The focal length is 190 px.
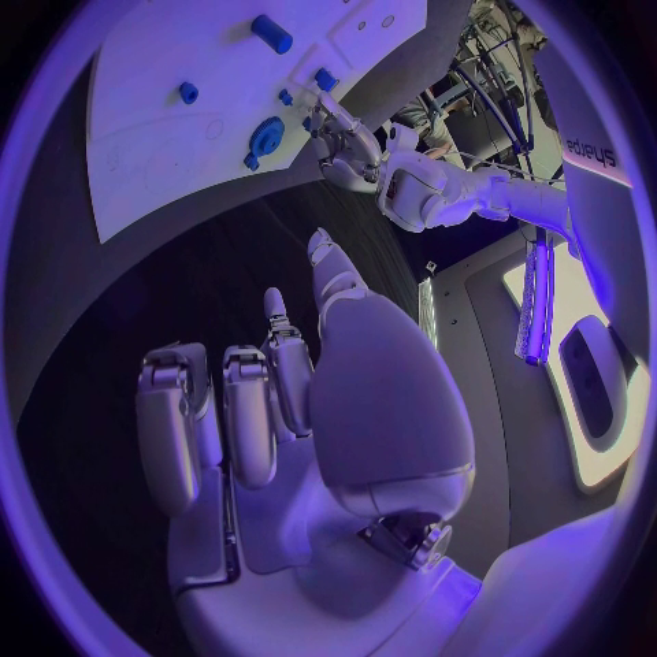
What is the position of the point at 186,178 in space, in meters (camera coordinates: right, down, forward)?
(-0.176, -0.154, 0.166)

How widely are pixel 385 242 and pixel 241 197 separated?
203.7 centimetres

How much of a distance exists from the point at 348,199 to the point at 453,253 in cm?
184.6

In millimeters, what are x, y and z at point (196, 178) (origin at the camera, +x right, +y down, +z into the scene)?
(-173, -162, 182)

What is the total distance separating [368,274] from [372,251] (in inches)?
12.59

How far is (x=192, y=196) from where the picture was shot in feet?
0.689

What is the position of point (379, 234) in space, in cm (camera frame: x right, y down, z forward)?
(64.7, -86.9, 197.6)

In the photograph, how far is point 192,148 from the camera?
138 millimetres

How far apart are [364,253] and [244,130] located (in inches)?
58.19

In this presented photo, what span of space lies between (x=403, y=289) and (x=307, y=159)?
75.81 inches

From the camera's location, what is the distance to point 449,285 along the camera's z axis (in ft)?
6.812

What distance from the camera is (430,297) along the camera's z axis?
2202mm

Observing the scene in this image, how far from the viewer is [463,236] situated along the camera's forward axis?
2149 millimetres

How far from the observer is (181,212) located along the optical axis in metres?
0.212

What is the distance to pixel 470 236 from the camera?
6.912 feet

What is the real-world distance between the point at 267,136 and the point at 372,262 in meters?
1.543

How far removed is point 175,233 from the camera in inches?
9.11

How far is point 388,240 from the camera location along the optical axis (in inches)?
84.74
